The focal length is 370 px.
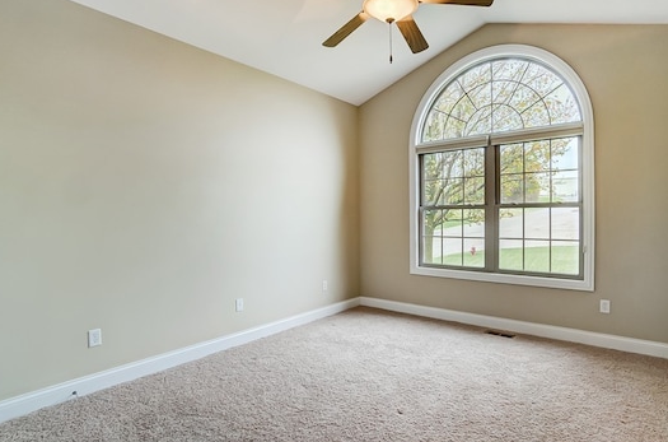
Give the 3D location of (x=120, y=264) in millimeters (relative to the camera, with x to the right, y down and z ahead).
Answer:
(-1658, 338, 2946)

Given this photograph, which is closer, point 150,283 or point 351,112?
point 150,283

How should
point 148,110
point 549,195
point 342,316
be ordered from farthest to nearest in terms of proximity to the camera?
point 342,316, point 549,195, point 148,110

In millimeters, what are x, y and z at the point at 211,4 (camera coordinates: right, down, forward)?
(-951, -1694, 2937)

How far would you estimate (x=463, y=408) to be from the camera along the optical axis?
240cm

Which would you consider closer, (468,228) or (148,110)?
(148,110)

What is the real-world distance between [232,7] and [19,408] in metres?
3.21

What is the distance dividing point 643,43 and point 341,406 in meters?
3.94

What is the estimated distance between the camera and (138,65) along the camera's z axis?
9.97ft

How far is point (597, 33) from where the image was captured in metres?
3.38

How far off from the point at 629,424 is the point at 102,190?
152 inches

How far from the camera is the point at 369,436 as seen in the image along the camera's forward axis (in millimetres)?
2114

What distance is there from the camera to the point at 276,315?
4.13 metres

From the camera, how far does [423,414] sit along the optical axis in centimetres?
233

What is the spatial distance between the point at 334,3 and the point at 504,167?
2.46 m

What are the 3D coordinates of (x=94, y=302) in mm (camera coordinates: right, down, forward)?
(-1767, 605, 2814)

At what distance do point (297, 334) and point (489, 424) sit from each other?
2.24 metres

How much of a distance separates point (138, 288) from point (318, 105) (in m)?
2.89

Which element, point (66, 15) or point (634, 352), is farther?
point (634, 352)

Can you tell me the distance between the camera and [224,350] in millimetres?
3559

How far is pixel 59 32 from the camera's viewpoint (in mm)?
2638

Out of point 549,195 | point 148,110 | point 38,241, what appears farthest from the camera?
point 549,195

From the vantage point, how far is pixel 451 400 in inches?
98.5
